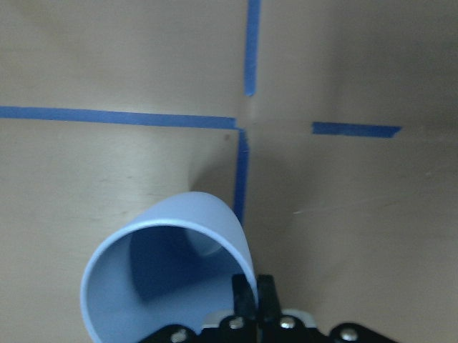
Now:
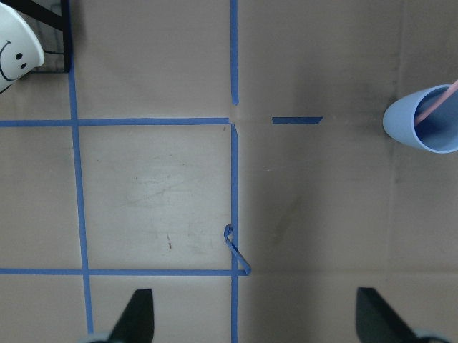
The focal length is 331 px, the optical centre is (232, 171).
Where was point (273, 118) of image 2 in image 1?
[314, 125]
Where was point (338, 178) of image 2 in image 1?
[415, 233]
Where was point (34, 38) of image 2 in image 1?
out of view
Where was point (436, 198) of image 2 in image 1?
out of view
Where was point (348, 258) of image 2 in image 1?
out of view
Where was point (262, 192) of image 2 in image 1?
[284, 249]
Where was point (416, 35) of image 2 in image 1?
out of view
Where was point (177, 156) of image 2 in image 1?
[140, 179]
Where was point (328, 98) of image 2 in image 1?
[413, 96]
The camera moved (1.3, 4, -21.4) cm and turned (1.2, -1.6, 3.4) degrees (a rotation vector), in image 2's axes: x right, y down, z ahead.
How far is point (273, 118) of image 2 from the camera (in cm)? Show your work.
Match in image 1: (314, 125)
Lens distortion: small
Corrected for the turn = (314, 125) rotated by (-1.2, 1.6, -3.4) degrees = (321, 127)
Parallax in x = 321 − 273 = 48 px
Pixels from centre = 321 − 232 = 89 px
Depth = (focal length × move right − pixels from centre × move ahead) ÷ parallax = (331 × 1.3 − 89 × (-21.4)) ÷ 48 = (430.3 − (-1904.6)) ÷ 48 = 2334.9 ÷ 48 = 48.6 cm
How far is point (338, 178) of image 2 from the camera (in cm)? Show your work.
Match in image 1: (415, 233)
Lens distortion: small
Corrected for the turn = (415, 233) rotated by (-1.2, 1.6, -3.4) degrees = (432, 230)
Parallax in x = 432 − 338 = 94 px
Pixels from centre = 432 − 232 = 200 px
Depth = (focal length × move right − pixels from centre × move ahead) ÷ parallax = (331 × 1.3 − 200 × (-21.4)) ÷ 94 = (430.3 − (-4280)) ÷ 94 = 4710.3 ÷ 94 = 50.1 cm
